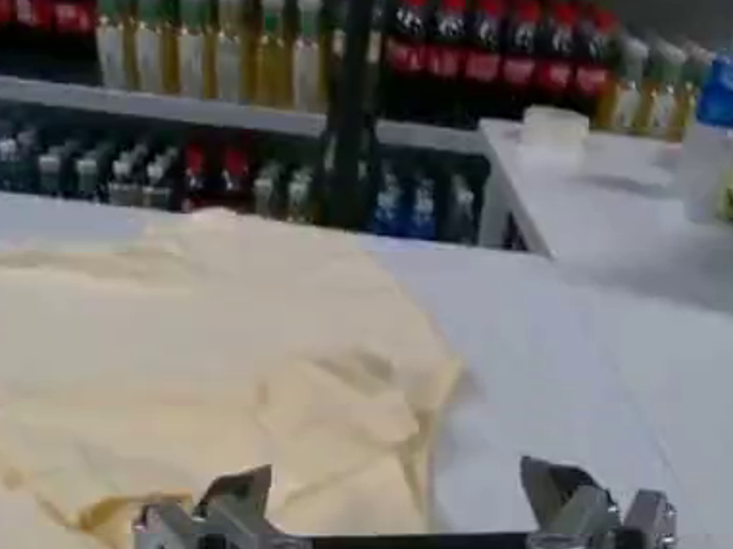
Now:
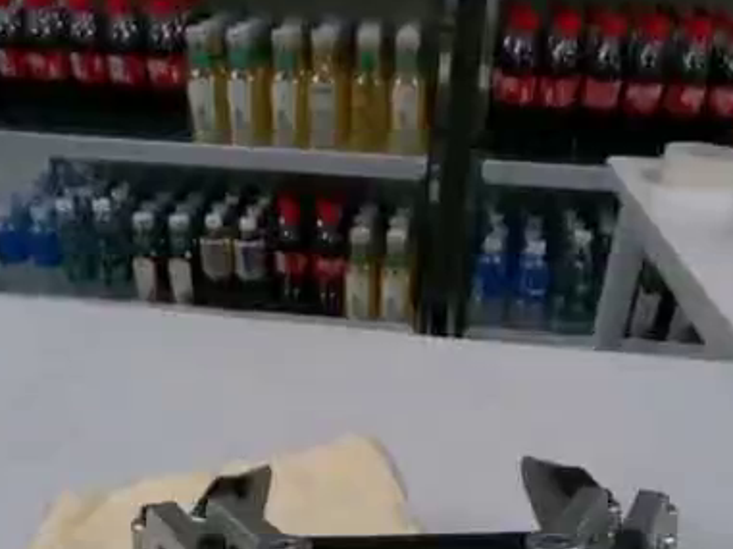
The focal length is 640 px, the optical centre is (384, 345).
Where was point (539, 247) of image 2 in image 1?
[428, 205]
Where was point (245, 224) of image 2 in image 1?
[153, 171]
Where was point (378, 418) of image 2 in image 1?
[240, 273]
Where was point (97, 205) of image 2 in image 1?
[2, 145]
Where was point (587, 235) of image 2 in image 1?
[470, 196]
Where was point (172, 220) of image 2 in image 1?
[79, 164]
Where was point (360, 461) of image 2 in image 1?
[222, 296]
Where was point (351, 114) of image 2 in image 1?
[255, 70]
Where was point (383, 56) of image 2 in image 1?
[286, 18]
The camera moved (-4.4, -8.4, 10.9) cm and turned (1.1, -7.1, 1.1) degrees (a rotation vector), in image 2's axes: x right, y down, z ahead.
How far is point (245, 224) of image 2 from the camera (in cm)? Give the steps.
Same point in image 1: (153, 171)
Lens distortion: small
With the camera's turn undone = (153, 171) rotated by (-1.1, 7.1, -1.1) degrees = (237, 194)
Shift in y = 194 - 224 = -30 px
Pixels from centre = 194 - 345 = -151 px
Depth = (focal length * move down - pixels from centre * move ahead) / shift = (640 * (-8.4) - (-151) * 10.9) / (-30) = (-5376 - (-1645.9)) / (-30) = -3730.1 / (-30) = 124.3 cm
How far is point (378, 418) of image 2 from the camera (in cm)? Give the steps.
Same point in image 1: (240, 273)
Lens distortion: small
With the camera's turn undone = (240, 273) rotated by (-1.1, 7.1, -1.1) degrees = (320, 289)
Shift in y = 289 - 418 = -129 px
Pixels from centre = 289 - 345 = -56 px
Depth = (focal length * move down - pixels from centre * move ahead) / shift = (640 * (-8.4) - (-56) * 10.9) / (-129) = (-5376 - (-610.4)) / (-129) = -4765.6 / (-129) = 36.9 cm
